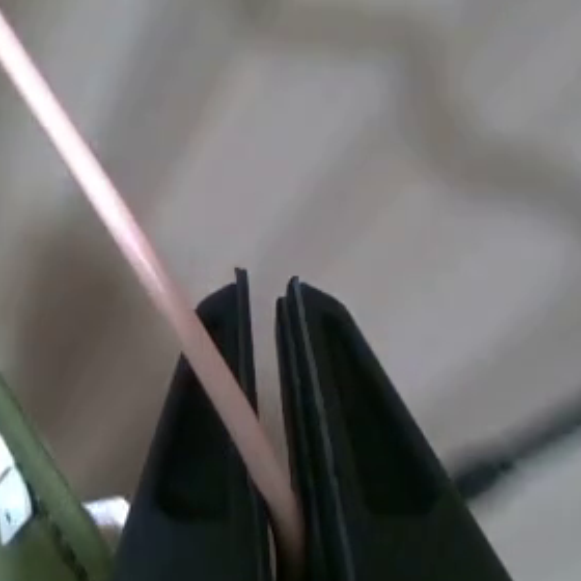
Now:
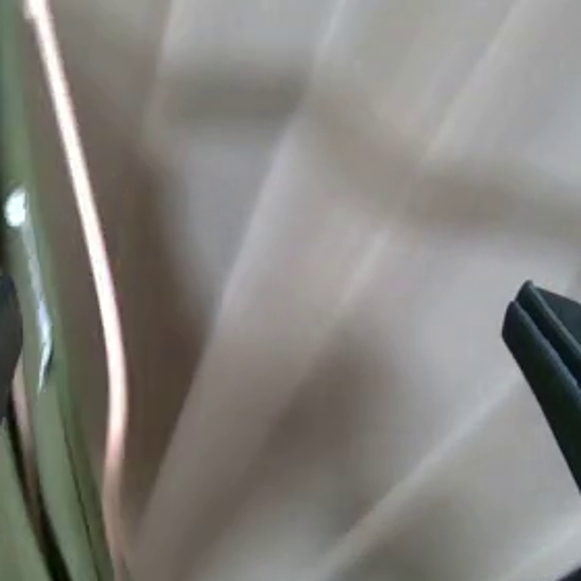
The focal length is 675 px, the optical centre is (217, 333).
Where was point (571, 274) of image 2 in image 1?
[566, 254]
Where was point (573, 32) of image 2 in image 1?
out of view
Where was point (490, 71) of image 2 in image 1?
[547, 48]
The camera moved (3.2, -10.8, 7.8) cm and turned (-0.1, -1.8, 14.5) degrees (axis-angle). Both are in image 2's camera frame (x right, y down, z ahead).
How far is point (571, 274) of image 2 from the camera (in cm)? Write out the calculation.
Match in image 1: (566, 254)
Lens distortion: small
Without the rotation = (566, 254) rotated by (0.1, 1.8, -14.5) degrees = (561, 163)
Parallax in y = 163 - 274 = -111 px
Pixels from centre = 163 - 333 = -170 px
Depth = (focal length × move down - pixels from centre × move ahead) / parallax = (675 × (-10.8) - (-170) × 7.8) / (-111) = (-7290 - (-1326)) / (-111) = -5964 / (-111) = 53.7 cm
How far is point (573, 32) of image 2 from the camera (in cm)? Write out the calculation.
Match in image 1: out of view, so can't triangulate
Depth ≈ 38.6 cm
